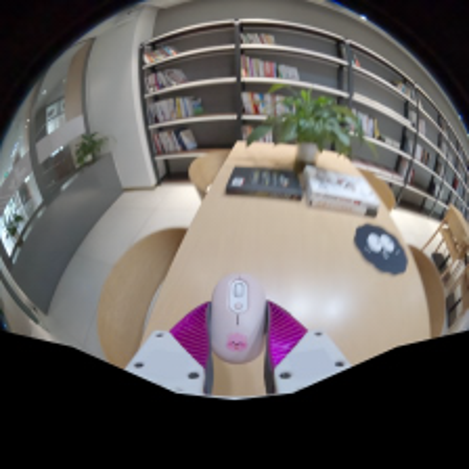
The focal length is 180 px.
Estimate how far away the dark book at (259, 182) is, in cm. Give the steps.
True span ≈ 24.3 cm
Edges: (229, 179), (300, 186)
Span in pixels = sqrt((300 - 229)^2 + (186 - 179)^2) = 71 px
Depth = focal length * true span / span in pixels = 180 * 24.3 / 71 = 61.6 cm
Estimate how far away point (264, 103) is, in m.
1.505
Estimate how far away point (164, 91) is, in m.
1.396
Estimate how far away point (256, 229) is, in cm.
47.4
